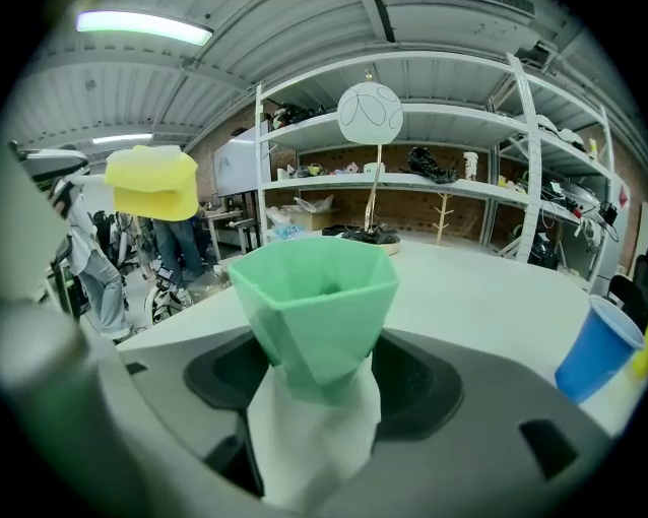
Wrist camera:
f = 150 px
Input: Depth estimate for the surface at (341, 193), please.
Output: 1.59 meters
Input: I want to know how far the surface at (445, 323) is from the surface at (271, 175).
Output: 1.70 meters
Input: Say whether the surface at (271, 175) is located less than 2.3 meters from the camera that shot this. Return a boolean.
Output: true
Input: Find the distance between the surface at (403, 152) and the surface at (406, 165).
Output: 0.12 meters
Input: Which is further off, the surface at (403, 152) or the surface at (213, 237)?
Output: the surface at (213, 237)
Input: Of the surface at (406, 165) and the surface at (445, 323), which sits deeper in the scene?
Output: the surface at (406, 165)
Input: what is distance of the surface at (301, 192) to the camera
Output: 1.77 meters
